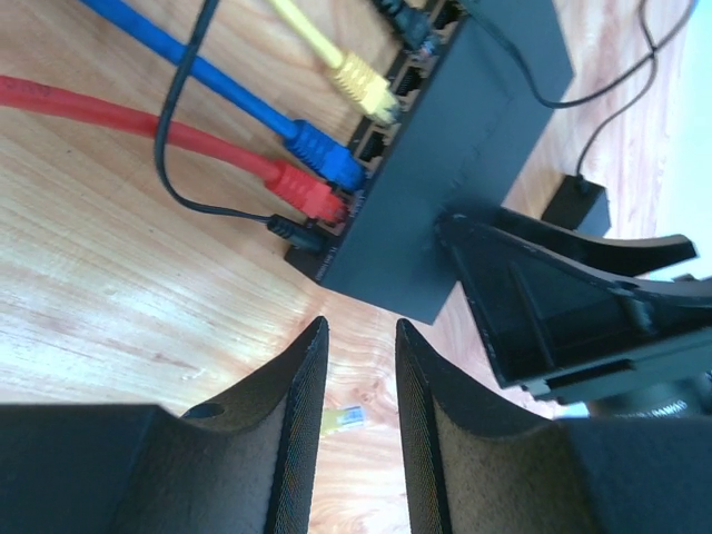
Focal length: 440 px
Query: Is the closest approach of the TCP's axis to the black plug at column 408, row 21 within 2.9 centimetres? Format: JSON
Result: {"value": false}
Query: Quick one: depth of the black plug at column 408, row 21 (centimetres)? No need to be exact. Format: JSON
Result: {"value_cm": 15}
